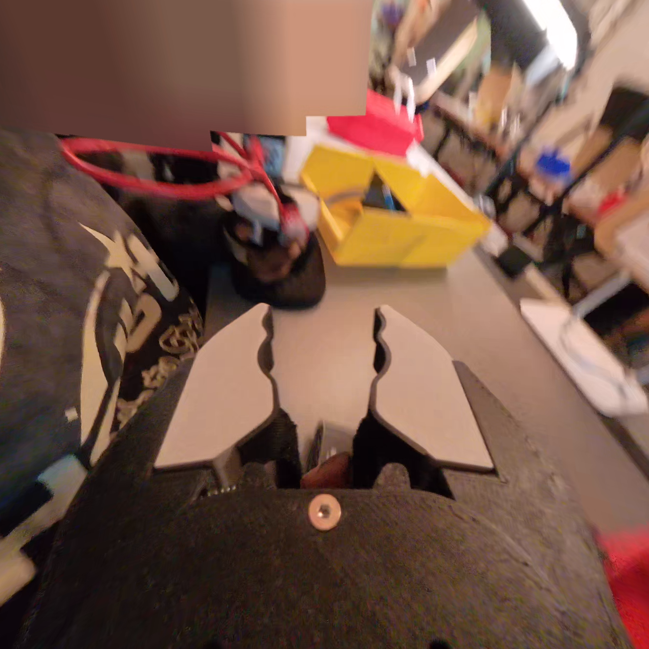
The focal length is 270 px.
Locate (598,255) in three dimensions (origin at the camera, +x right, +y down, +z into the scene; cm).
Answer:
(151.2, -38.3, 150.3)

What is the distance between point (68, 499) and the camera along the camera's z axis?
6.70 inches

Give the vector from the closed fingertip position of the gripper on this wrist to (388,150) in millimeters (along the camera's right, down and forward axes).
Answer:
(201, -540, 713)

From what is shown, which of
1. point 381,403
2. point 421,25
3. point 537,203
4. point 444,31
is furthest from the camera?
point 421,25

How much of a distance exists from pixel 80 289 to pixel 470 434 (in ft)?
0.770

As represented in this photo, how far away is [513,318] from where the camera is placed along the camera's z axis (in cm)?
51.7

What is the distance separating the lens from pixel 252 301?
33.6 cm

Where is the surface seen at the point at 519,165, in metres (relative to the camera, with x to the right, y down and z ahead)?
(1.264, -1.035, 1.769)

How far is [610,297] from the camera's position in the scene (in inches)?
65.62

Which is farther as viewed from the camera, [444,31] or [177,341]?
[444,31]

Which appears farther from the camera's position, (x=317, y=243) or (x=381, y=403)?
(x=317, y=243)

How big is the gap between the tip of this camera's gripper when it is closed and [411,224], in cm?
31.8

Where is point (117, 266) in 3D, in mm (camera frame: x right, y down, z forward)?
(-164, -46, 216)

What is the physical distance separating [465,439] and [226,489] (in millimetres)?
60

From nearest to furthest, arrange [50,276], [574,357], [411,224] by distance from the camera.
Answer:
1. [50,276]
2. [411,224]
3. [574,357]

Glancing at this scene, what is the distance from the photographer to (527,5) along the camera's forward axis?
58.1 cm

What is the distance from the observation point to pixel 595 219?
4.684 ft

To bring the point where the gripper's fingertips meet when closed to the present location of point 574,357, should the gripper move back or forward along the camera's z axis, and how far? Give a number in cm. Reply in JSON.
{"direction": "forward", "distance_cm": 34.6}

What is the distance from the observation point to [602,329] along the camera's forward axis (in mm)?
1713

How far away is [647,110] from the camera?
1.084 m

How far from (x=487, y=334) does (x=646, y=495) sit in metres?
0.270

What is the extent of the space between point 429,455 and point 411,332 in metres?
0.051

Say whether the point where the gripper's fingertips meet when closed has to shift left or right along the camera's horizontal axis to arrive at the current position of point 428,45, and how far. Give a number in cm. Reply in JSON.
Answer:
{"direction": "right", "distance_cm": 37.5}

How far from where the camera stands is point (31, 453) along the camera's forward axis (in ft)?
0.464

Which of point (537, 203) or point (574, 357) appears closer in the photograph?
point (574, 357)

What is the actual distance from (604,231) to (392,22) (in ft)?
16.239
